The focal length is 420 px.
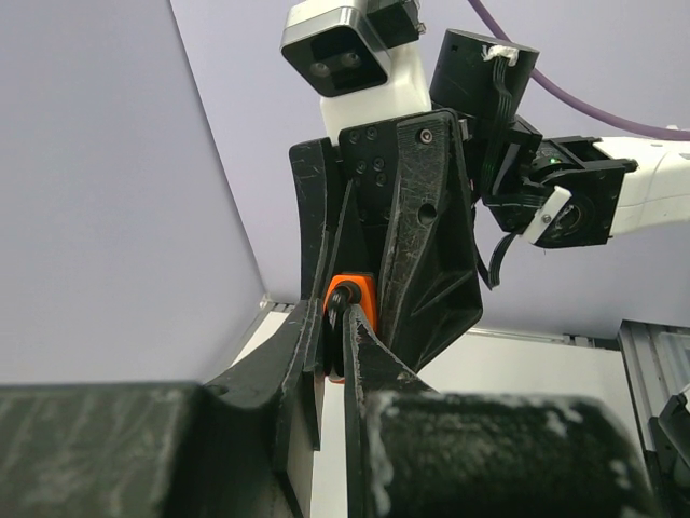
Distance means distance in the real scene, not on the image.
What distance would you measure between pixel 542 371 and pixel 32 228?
76.7 cm

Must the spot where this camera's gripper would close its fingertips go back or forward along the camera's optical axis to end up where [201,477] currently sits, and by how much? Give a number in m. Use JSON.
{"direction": "back", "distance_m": 0.114}

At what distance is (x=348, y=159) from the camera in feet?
0.654

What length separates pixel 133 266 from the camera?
654 mm

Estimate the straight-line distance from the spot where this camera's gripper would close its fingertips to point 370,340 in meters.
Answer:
0.047

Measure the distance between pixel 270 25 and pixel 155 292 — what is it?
465 mm

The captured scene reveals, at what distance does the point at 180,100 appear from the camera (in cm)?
72.0

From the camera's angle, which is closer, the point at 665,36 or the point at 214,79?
the point at 665,36

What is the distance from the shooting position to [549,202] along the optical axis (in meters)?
0.243

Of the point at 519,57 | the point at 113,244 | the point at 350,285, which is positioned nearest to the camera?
the point at 350,285

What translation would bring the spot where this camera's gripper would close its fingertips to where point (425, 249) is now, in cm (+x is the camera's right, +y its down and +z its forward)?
(3.3, -2.1, 0.9)

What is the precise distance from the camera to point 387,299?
0.517 ft

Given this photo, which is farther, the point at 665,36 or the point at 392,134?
the point at 665,36

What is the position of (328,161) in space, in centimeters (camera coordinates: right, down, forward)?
(-1.0, -4.6, 19.2)

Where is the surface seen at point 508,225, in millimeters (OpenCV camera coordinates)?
(97, -23, 259)

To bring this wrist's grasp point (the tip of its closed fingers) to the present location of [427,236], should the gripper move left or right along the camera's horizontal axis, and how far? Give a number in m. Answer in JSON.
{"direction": "right", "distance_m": 0.034}

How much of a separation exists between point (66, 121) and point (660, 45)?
74.0 cm

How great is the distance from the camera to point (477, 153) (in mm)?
232

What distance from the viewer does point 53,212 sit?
53.1 centimetres

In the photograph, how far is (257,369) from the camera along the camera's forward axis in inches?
3.35

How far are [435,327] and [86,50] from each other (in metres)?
0.627

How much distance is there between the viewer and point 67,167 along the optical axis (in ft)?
1.781

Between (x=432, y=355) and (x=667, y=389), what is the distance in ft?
2.185

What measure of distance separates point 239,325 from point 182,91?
479 mm

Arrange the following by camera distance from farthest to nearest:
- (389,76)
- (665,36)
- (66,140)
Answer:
(66,140) > (665,36) > (389,76)

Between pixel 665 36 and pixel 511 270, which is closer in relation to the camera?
pixel 665 36

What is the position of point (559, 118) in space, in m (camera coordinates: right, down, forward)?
(0.289, -0.200, 0.578)
